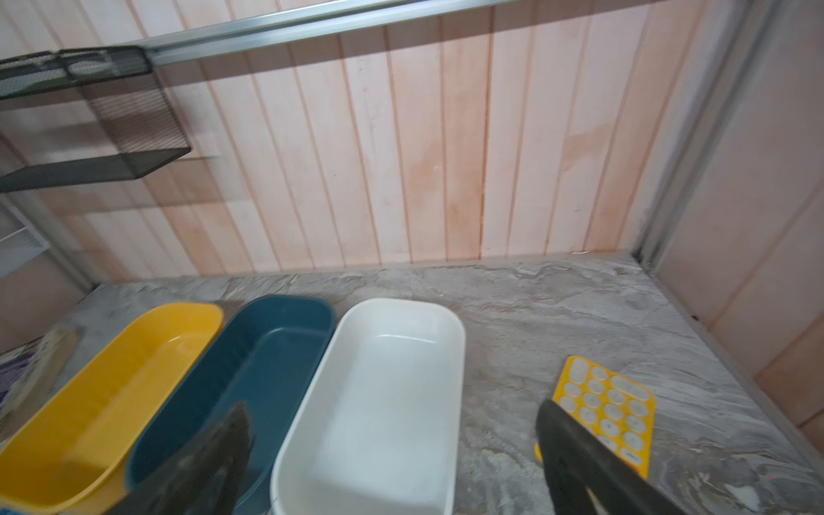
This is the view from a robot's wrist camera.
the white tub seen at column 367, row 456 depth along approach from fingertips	5.0 in
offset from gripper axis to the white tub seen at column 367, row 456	Left: 1.0 in, down: 9.6 in
